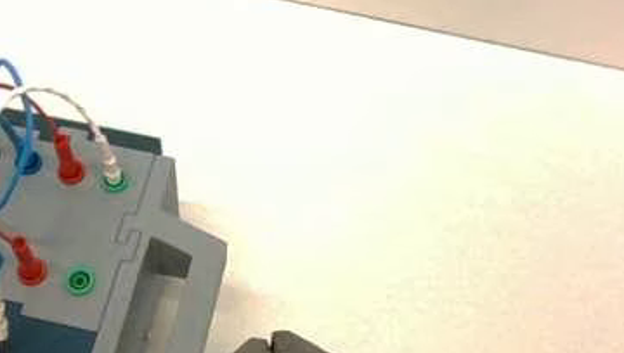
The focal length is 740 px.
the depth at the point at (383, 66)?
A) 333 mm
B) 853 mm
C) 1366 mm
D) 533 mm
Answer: D
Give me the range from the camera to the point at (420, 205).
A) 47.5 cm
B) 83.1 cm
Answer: A
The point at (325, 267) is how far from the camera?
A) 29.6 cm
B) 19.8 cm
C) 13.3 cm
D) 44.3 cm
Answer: D
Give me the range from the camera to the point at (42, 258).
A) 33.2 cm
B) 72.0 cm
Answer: A
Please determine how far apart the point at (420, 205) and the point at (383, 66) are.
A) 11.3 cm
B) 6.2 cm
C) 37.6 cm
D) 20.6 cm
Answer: A
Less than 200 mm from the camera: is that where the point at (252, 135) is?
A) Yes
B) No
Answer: B
